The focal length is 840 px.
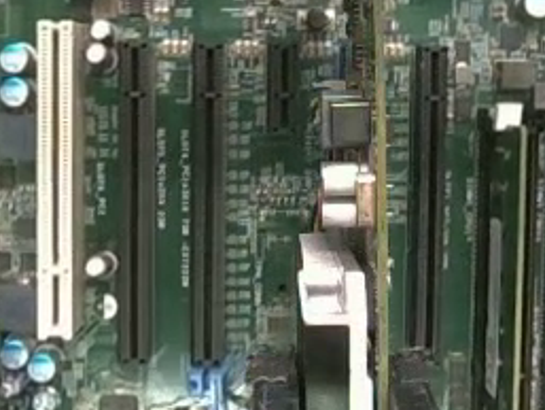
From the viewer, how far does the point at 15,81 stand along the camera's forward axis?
0.738 feet

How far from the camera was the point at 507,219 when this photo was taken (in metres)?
0.232

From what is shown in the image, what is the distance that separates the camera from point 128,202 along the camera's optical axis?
0.234 m

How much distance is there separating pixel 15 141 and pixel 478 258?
5.24 inches

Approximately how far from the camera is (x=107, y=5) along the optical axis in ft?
0.754

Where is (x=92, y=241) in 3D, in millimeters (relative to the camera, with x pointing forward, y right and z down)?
(237, -50, 10)

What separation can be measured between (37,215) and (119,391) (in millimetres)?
55

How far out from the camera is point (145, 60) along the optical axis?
0.226m

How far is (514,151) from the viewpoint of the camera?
0.688 ft

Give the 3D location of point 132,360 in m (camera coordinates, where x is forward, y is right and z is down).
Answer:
(0.242, -0.039, 0.043)

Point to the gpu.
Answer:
(336,309)

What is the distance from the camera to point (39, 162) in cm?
22.3

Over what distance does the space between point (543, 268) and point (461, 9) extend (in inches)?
3.03

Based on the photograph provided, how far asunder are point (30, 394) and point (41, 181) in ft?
0.207

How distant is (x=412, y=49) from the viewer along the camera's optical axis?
0.760 ft
